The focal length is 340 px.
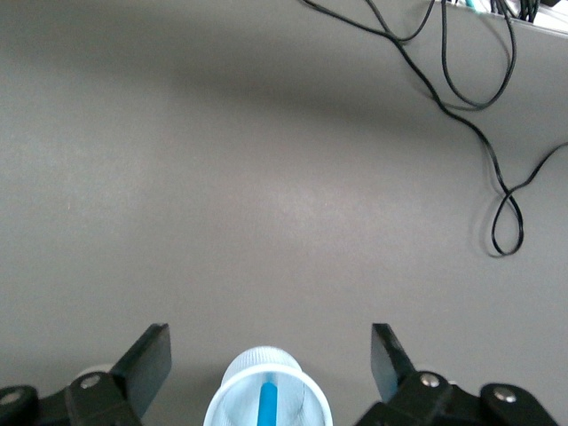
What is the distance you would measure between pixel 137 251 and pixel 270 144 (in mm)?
176

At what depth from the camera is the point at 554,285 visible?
14.98 inches

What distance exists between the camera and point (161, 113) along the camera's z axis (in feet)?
1.210

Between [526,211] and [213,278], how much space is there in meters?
0.361

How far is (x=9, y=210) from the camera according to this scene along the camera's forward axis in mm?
331

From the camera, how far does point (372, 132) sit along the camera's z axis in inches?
15.46

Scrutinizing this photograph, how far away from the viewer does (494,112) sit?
41.6cm

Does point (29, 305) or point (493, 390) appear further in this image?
point (29, 305)

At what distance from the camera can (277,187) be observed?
0.367 metres

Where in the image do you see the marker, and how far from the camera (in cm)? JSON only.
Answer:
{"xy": [266, 404], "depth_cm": 27.1}

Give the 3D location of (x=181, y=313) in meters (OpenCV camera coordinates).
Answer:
(-0.101, 0.096, 0.331)

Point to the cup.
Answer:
[257, 362]

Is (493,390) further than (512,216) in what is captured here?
No

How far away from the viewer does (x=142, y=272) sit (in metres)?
0.334

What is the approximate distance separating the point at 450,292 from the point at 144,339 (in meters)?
0.328

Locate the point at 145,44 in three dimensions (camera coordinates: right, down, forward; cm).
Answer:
(-15.8, -19.1, 38.3)

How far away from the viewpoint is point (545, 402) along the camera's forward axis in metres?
0.353

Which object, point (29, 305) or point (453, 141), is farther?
point (453, 141)

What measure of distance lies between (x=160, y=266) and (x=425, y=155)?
0.314 metres
